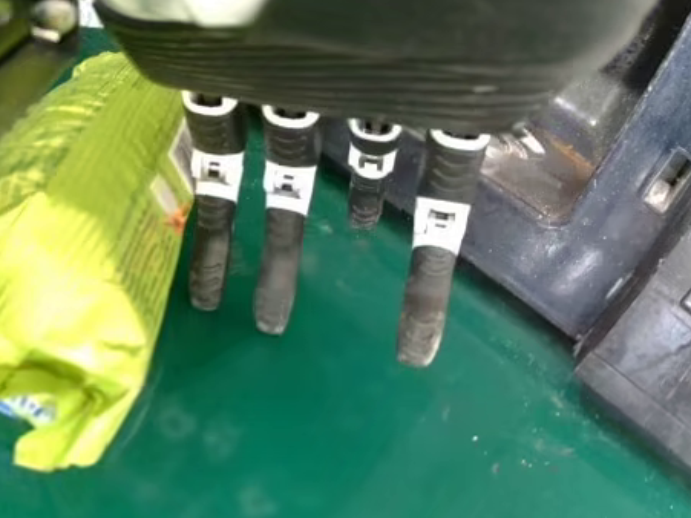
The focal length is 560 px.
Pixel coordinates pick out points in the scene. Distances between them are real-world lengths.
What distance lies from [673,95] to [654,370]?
0.11 metres

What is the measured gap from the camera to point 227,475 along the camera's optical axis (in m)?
0.12

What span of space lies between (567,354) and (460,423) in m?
0.09

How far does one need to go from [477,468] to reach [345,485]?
4.8 cm

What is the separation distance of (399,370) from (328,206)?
0.10m

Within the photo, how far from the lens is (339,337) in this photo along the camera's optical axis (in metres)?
0.18

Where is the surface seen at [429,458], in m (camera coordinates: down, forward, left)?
(0.059, 0.158, -0.025)

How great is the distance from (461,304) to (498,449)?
0.08 m

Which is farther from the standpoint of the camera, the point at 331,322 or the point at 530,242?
the point at 530,242

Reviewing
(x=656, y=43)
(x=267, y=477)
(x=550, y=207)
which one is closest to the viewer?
(x=267, y=477)

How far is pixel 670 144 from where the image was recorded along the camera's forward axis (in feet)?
0.65

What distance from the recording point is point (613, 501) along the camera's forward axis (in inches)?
6.89

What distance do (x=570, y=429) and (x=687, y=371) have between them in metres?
0.05

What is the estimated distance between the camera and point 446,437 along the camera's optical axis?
168 millimetres

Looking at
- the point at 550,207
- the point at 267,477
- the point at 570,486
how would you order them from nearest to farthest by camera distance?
the point at 267,477, the point at 570,486, the point at 550,207

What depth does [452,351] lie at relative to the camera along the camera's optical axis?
20.8 centimetres

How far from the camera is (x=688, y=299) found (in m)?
0.18

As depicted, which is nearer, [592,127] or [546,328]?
[546,328]

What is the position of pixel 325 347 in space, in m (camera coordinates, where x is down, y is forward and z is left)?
(0.028, 0.178, 0.006)

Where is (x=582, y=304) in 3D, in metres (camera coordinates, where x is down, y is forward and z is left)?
(0.020, 0.230, -0.103)

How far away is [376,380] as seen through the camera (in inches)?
6.90

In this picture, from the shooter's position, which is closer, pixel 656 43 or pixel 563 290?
pixel 563 290

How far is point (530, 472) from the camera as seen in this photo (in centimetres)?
17.1
